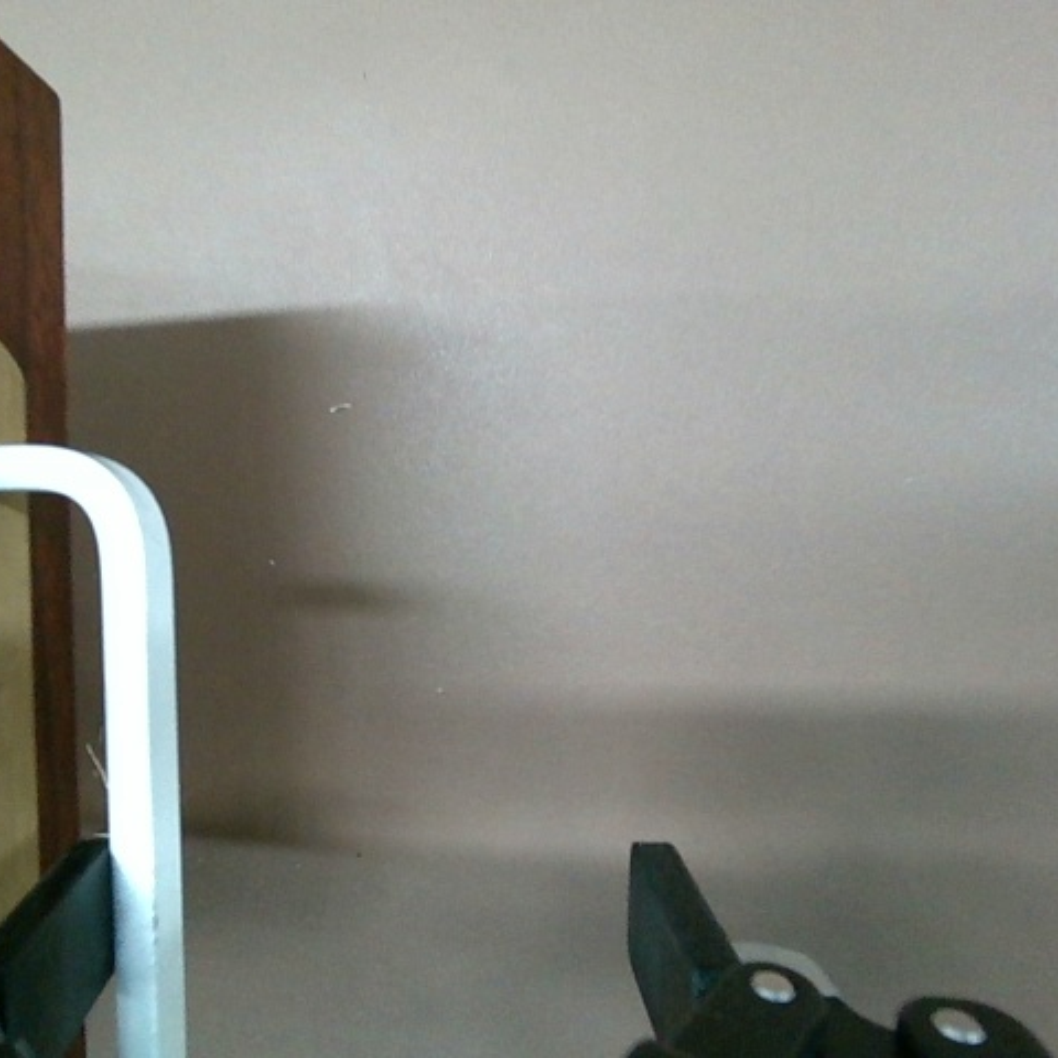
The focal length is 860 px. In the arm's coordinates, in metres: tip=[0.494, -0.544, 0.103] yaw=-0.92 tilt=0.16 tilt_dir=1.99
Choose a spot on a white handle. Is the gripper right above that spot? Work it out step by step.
White handle: pixel (115, 501)
Going straight down, the gripper lands at: (458, 714)
Error right in the picture ~ -0.038 m
Error up in the picture ~ 0.070 m
Picture right, in the arm's axes = (cos(yaw), sin(yaw)) = (cos(-0.92), sin(-0.92)) = (0.606, -0.796)
Picture up, in the arm's axes = (-sin(yaw), cos(yaw)) = (0.796, 0.606)
Move = error right * picture right + error up * picture up = -0.038 * (0.606, -0.796) + 0.070 * (0.796, 0.606) = (0.033, 0.073) m
Target = tip + move = (0.494, -0.544) + (0.033, 0.073) = (0.527, -0.471) m
Length of the move = sqrt(0.033**2 + 0.073**2) = 0.080 m
Lined up (within 0.02 m)? 0.080 >= 0.02, so no
